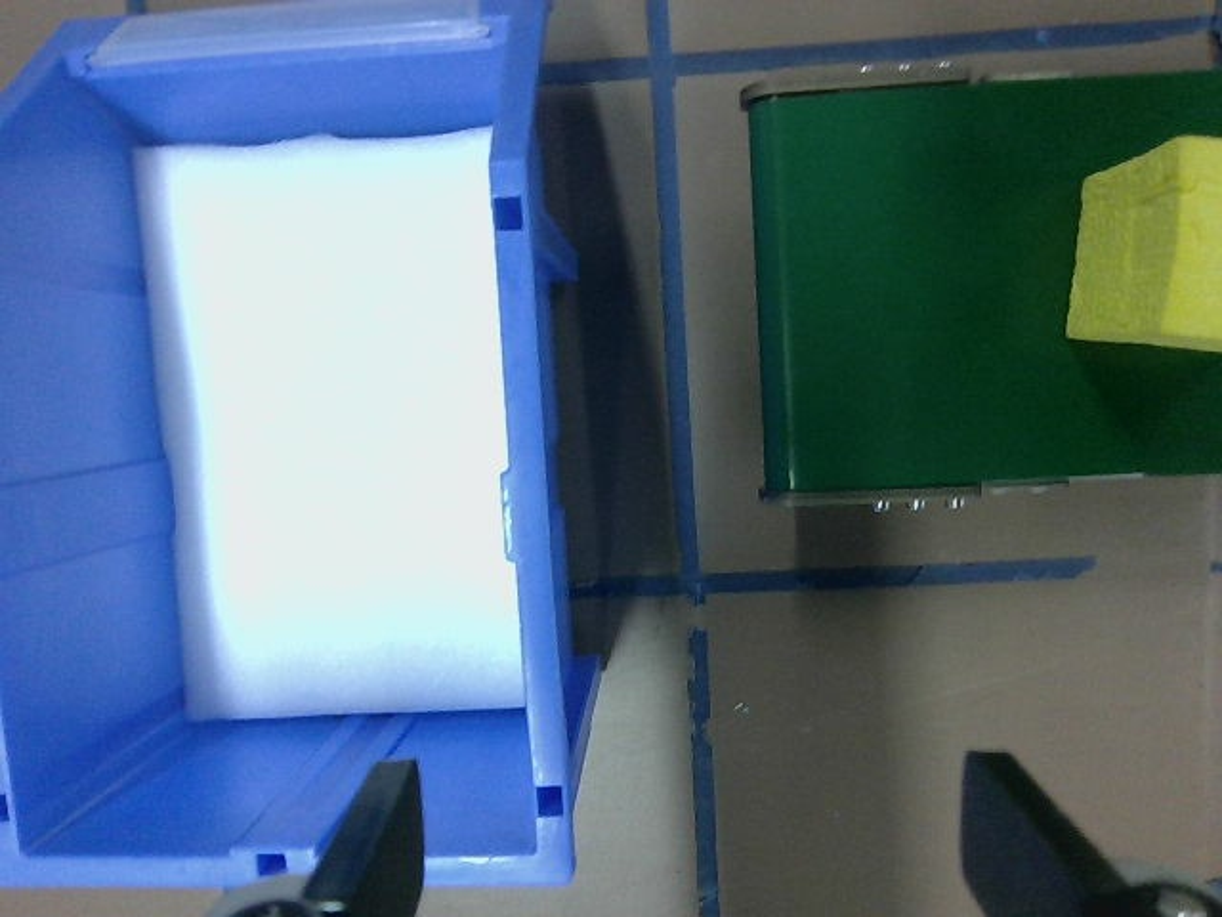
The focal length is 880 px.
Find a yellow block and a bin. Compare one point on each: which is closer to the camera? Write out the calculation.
Yellow block: pixel (1148, 276), depth: about 28.1 cm
Bin: pixel (121, 791), depth: about 34.1 cm
Depths: 28.1 < 34.1
Closer: yellow block
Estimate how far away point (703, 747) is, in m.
0.423
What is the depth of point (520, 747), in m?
0.364
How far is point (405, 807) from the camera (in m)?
0.131
